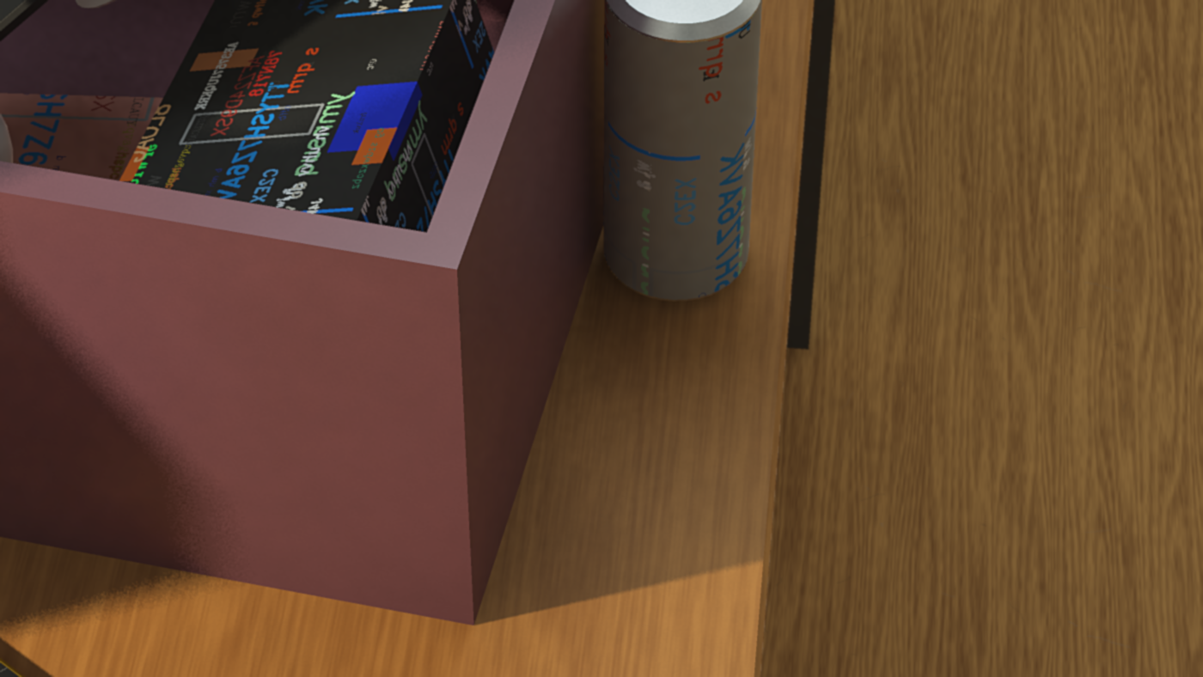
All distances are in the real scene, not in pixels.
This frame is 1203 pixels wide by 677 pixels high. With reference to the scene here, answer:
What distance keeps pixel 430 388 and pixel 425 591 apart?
0.334 ft

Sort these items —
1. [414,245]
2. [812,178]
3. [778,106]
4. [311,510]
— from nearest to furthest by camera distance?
1. [414,245]
2. [311,510]
3. [778,106]
4. [812,178]

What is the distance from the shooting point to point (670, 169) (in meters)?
1.064

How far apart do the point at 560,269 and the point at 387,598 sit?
0.436ft

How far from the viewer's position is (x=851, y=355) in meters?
2.098

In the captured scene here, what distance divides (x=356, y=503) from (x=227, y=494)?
44mm

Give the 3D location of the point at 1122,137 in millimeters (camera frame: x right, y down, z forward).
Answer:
(378, -146, 2242)

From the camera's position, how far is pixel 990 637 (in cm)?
193.7

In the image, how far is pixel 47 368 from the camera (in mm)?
971

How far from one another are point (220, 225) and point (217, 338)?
0.160ft

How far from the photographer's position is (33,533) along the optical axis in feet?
3.405

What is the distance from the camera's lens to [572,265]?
1.091 m

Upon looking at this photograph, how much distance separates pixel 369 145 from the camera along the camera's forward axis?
1.006 metres

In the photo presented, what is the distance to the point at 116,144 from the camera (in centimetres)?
114.2

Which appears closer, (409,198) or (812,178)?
(409,198)

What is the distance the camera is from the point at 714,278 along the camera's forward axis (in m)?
1.109

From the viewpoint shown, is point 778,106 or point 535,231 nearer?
point 535,231

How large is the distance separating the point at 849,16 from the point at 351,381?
4.714 feet

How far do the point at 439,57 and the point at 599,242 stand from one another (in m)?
0.123

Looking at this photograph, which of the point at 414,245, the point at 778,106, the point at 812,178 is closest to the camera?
the point at 414,245

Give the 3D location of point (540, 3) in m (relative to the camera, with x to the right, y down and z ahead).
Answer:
(-0.019, -0.106, 0.972)

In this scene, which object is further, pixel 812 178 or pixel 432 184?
pixel 812 178

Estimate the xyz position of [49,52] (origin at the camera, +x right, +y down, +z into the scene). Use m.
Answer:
(-0.215, -0.111, 1.203)
